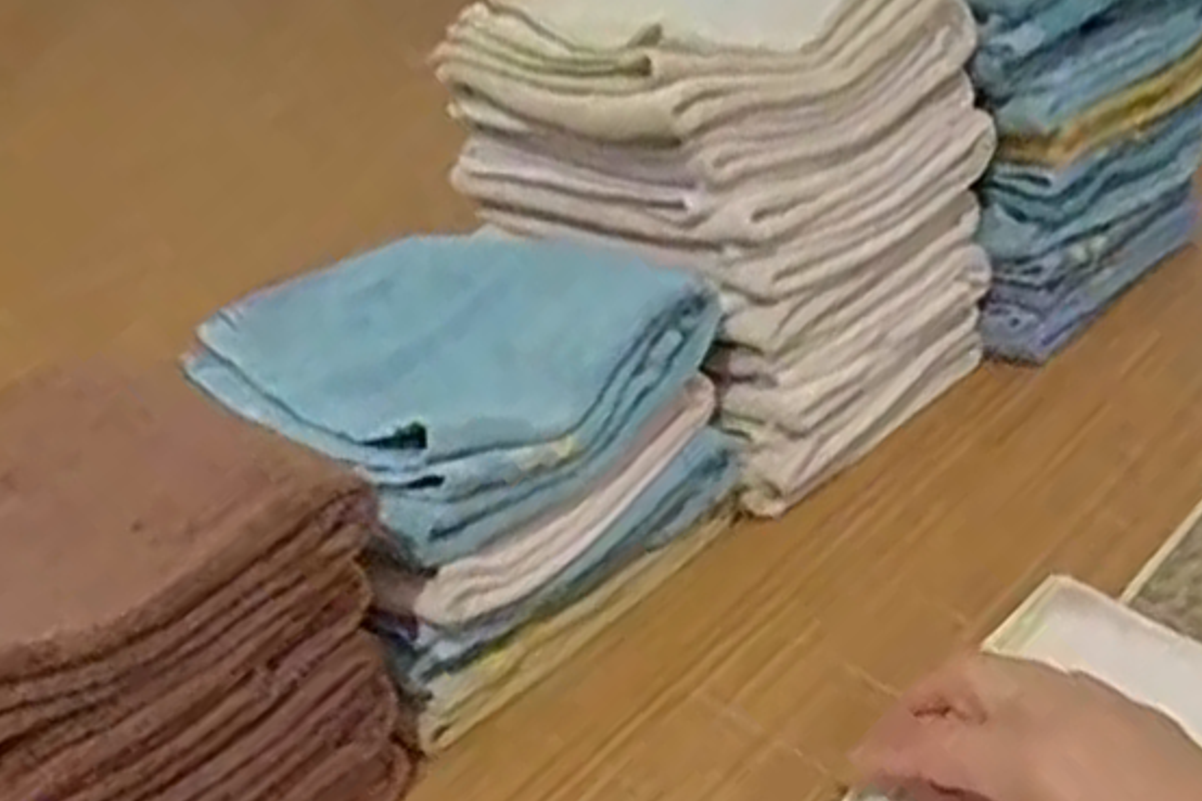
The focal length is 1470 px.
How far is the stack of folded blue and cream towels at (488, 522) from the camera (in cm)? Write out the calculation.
Endpoints: (254, 291), (514, 699)
Real size: about 19.4 cm
Apparent size = sqrt((514 - 254)^2 + (699 - 291)^2) = 484 px
Distance from the camera = focal length * real size / apparent size = 1470 * 19.4 / 484 = 58.9 cm
